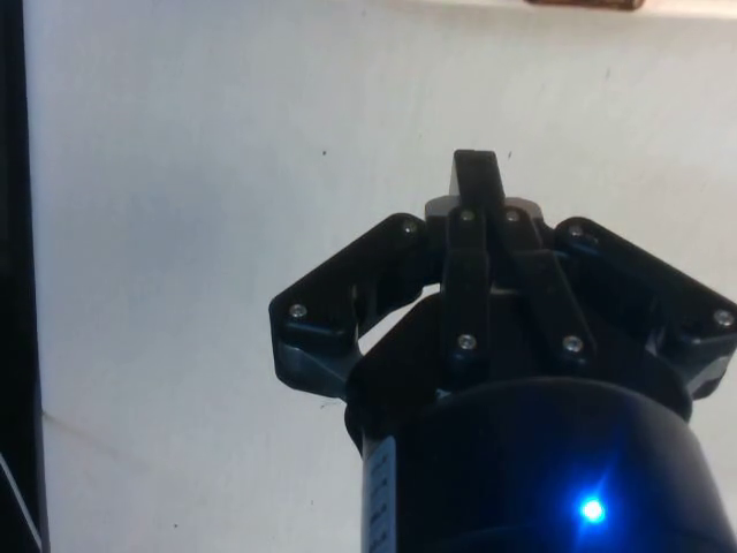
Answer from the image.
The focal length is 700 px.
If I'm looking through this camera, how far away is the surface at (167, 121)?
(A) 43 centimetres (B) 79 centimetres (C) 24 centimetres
(A) 43 centimetres

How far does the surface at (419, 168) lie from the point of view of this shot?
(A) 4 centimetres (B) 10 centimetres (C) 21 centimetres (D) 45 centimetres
(D) 45 centimetres

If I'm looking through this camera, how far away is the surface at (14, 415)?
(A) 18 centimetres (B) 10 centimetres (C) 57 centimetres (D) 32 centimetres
(C) 57 centimetres

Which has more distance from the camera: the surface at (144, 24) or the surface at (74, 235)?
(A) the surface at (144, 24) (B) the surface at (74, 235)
(B) the surface at (74, 235)

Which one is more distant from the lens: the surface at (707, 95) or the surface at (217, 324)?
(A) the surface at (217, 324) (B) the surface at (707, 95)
(A) the surface at (217, 324)

